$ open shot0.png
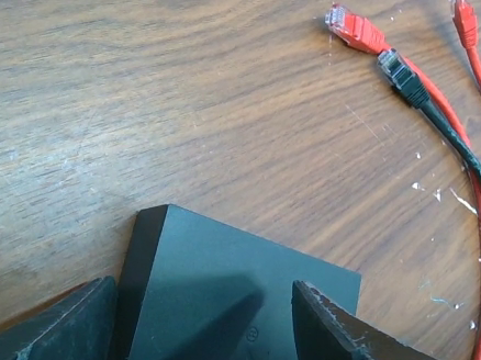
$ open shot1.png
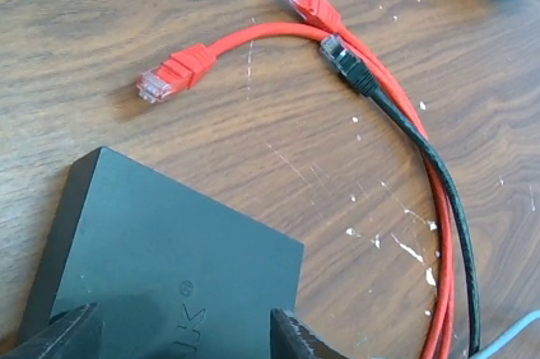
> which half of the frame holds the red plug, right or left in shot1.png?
Left.
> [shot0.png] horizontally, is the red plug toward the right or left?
Right.
